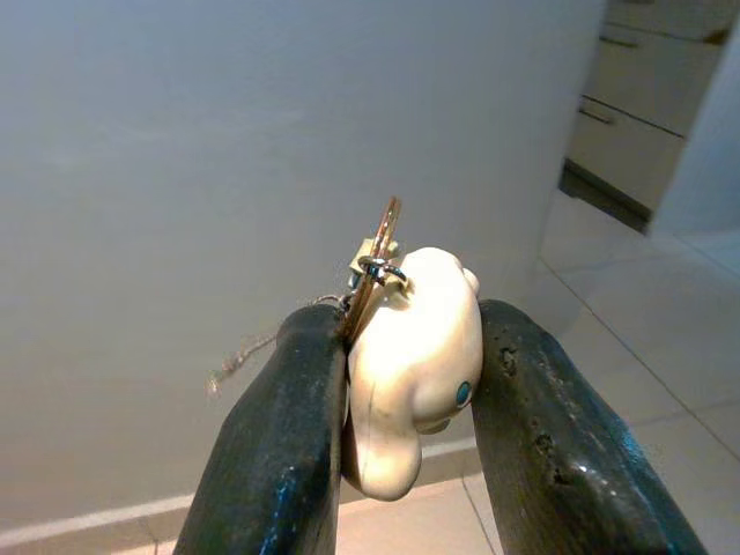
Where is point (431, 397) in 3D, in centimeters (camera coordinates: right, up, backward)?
(1.0, -2.0, -7.4)

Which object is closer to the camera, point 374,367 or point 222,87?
point 374,367

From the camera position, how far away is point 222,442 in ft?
0.201

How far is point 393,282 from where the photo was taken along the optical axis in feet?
0.267

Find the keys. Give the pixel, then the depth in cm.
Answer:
(407, 348), 7.3 cm

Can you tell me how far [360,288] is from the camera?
82 mm

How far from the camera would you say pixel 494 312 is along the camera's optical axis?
0.270ft

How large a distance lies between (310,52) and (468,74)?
16.8cm

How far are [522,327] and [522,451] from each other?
0.020m

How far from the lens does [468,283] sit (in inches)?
3.31

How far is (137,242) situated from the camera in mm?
518

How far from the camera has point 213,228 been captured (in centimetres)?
52.7

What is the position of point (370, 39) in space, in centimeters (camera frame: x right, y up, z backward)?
(0.1, 22.7, -45.7)

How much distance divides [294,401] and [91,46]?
1.557ft

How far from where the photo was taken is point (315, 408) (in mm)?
63

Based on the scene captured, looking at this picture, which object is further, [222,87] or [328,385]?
[222,87]

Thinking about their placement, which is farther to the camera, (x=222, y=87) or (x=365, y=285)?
(x=222, y=87)
